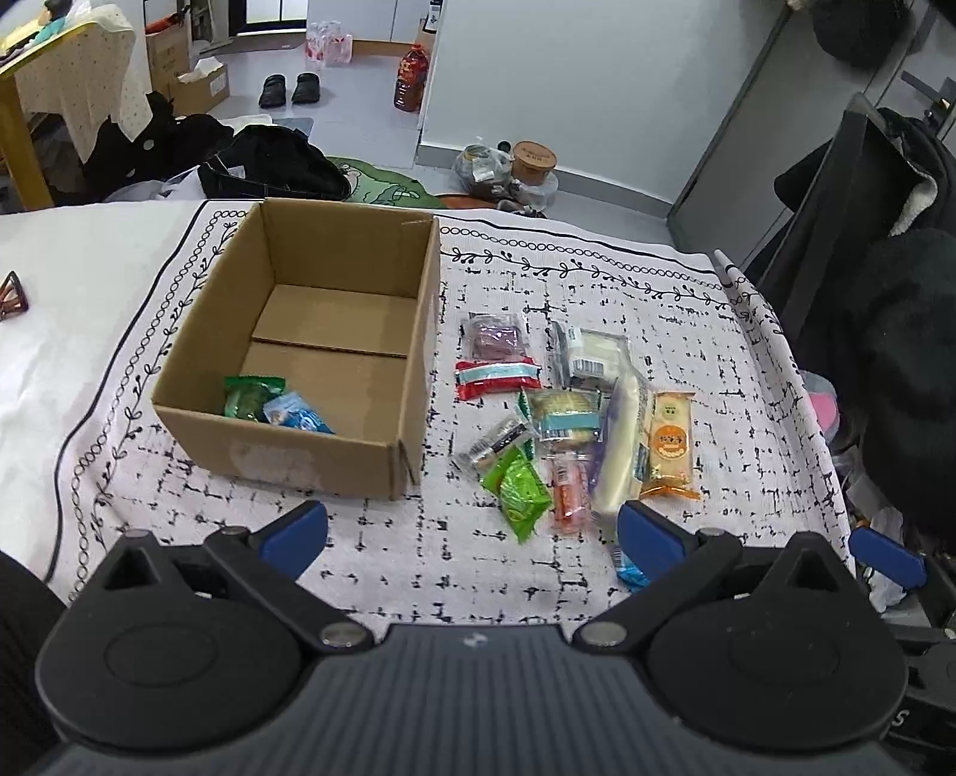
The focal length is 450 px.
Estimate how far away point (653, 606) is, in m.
0.066
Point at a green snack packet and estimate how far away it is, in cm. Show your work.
Position in the image: (512, 480)
Endpoints: (499, 505), (539, 479)
Apparent span = sqrt((539 - 499)^2 + (505 - 479)^2) = 48 px
Actual span: about 3.3 cm
Depth = focal length * actual span / apparent span = 450 * 3.3 / 48 = 30.9 cm
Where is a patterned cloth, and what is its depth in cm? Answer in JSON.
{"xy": [433, 556], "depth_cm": 28.2}
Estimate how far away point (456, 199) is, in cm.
119.8
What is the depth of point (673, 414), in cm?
35.1
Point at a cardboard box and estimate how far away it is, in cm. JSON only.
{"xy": [320, 295], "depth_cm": 37.6}
